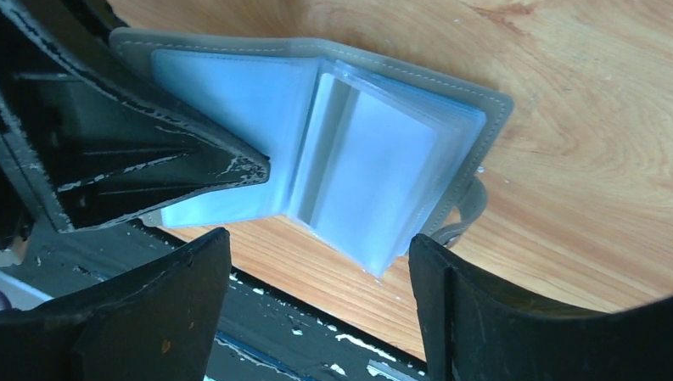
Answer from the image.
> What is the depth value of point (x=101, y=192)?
Roughly 13.8 centimetres.
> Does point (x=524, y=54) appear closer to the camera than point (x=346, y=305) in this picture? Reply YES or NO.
YES
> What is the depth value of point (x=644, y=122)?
I'd say 16.1 centimetres.
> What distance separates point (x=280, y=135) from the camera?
That's 15.9 centimetres.
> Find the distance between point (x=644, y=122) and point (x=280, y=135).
My estimate is 16.1 centimetres.
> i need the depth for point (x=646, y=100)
Estimated at 15.7 centimetres.
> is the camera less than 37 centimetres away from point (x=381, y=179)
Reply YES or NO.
YES
